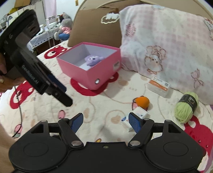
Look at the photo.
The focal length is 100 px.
- Tell me how much more distant the brown cushion at column 93, row 26 is than the pink patterned pillow at column 166, row 46.
- 26.9 cm
- Tell me how much more distant pixel column 102, row 18 is than the orange sponge at column 142, row 101.
- 21.9 cm
- Tell me how much more distant the pink box at column 79, row 74 is than the white pack at column 141, row 113.
- 8.9 cm
- Tell me how much more distant pixel column 78, row 33 is than pixel column 179, row 67.
- 38.2 cm
- Tell me how much more distant pixel column 62, row 28 is than pixel column 80, row 95.
- 67.0 cm
- Which one's nearer, pixel column 51, row 139 or pixel column 47, row 104?
- pixel column 51, row 139
- How far is the brown cushion at column 93, row 26 to the pink box at column 79, row 74?
- 45.3 cm
